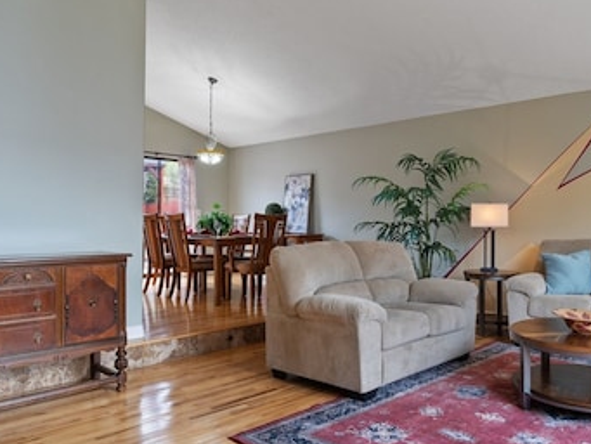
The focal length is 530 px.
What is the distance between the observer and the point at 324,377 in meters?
3.30

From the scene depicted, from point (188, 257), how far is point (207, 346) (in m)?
1.67

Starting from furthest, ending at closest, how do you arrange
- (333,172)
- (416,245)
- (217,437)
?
(333,172)
(416,245)
(217,437)

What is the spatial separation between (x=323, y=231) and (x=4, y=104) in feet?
15.6

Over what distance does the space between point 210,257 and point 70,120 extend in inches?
101

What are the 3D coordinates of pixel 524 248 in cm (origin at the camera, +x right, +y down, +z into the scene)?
(242, 28, 529)

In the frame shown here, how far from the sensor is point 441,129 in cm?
606

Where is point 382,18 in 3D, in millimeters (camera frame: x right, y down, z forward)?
(774, -1785, 4549)

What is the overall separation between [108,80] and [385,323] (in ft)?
8.85

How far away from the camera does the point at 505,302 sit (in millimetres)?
5354

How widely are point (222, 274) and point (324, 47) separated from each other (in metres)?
2.62

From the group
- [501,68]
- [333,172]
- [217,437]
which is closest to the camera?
[217,437]

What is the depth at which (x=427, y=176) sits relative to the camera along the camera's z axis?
5879 millimetres

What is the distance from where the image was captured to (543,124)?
16.8ft

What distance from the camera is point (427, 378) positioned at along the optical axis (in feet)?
11.5

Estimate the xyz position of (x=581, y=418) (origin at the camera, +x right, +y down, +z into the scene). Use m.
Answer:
(1.57, 1.08, 2.71)

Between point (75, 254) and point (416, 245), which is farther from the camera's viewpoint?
point (416, 245)

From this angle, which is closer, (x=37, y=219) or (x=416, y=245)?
(x=37, y=219)

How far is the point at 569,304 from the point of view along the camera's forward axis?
3.93m

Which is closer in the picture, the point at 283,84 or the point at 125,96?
the point at 125,96

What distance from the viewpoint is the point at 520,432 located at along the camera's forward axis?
101 inches

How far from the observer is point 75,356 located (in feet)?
11.3

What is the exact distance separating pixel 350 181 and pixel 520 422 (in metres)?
4.84
